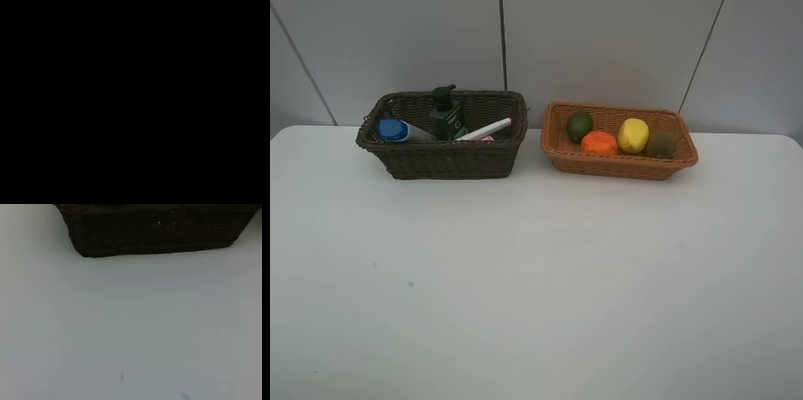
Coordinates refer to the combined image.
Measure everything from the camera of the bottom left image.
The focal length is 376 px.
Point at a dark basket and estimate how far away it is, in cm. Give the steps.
Pixel: (157, 228)
Opposite edges: (63, 219), (251, 219)
Size in pixels = 251 - 63 = 188 px
True size: about 25.0 cm
Distance = focal length * true size / size in pixels = 376 * 25.0 / 188 = 50.0 cm
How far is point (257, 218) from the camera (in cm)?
61.0
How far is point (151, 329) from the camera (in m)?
0.472
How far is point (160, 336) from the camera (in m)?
0.467
